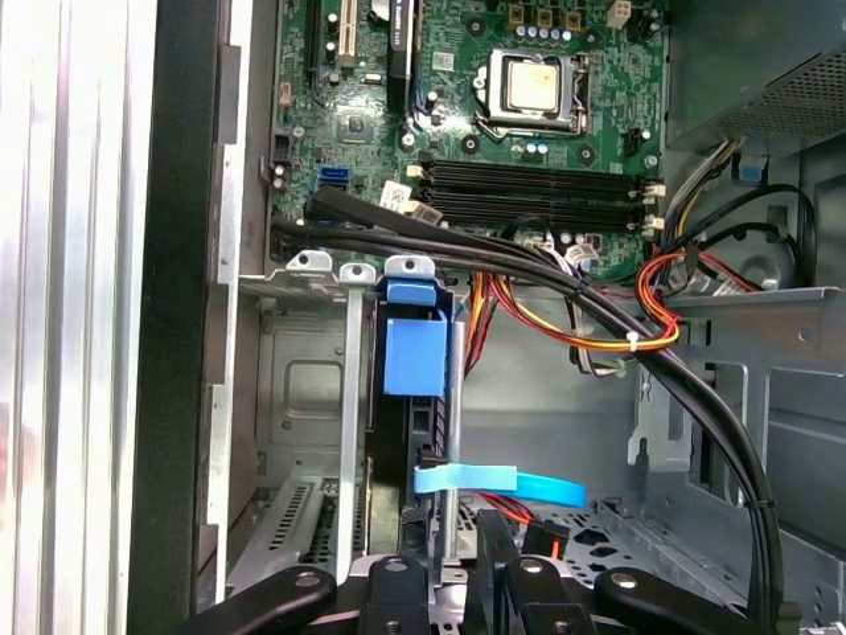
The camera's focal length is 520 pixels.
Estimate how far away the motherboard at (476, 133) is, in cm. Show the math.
Actual span: about 24.6 cm
Opposite edges: (274, 126), (660, 140)
Span in the image = sqrt((660 - 274)^2 + (140 - 126)^2) = 386 px
Distance from the camera = focal length * actual span / span in the image = 520 * 24.6 / 386 = 33.1 cm
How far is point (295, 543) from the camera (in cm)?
22.7
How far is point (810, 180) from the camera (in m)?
0.349
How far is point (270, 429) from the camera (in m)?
0.324
